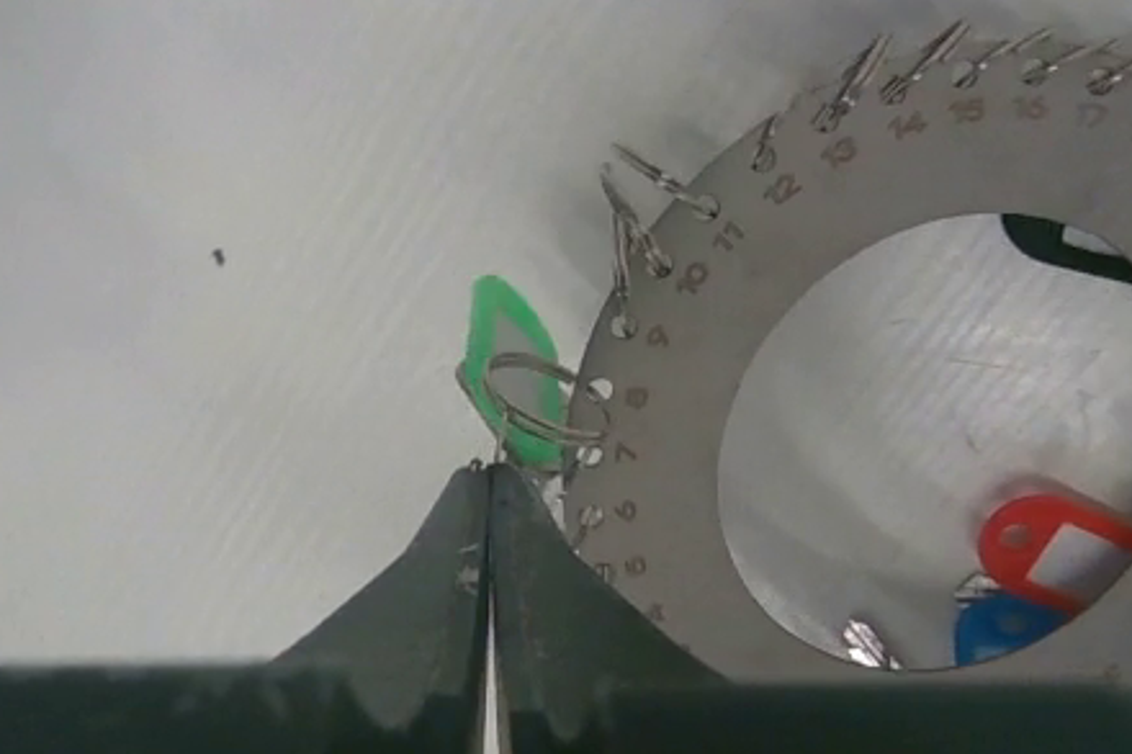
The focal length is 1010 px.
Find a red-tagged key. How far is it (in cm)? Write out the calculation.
Location: (1053, 549)
Opposite edges: (1041, 604), (1076, 499)
Apparent size = sqrt((1076 - 1041)**2 + (604 - 499)**2) = 111 px
Physical size ~ 2.2 cm
Depth = focal length * physical size / apparent size = 1010 * 2.2 / 111 = 20.0 cm
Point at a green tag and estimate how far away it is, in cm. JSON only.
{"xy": [505, 325], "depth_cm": 21.7}
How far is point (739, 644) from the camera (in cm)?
19.6
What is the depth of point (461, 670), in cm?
7.7
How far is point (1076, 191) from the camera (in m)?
0.17
